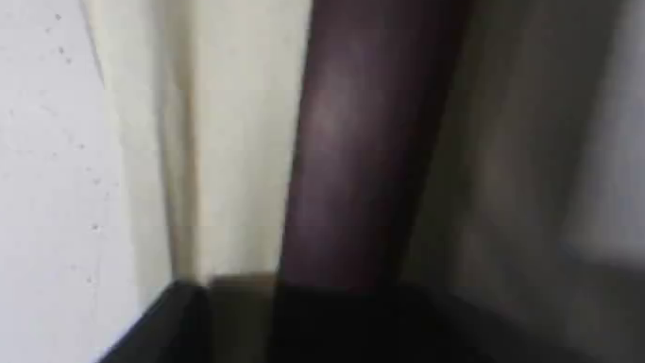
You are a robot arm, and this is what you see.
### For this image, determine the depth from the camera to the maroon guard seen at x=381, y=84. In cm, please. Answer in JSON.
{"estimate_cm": 8.3}

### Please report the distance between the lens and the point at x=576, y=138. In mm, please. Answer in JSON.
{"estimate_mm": 94}

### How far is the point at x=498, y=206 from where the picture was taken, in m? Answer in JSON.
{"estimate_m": 0.104}

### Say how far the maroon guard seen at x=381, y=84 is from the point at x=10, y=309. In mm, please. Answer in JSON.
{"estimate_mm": 194}

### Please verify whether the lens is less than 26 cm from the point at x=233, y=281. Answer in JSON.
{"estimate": true}

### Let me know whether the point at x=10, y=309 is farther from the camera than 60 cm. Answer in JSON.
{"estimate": false}

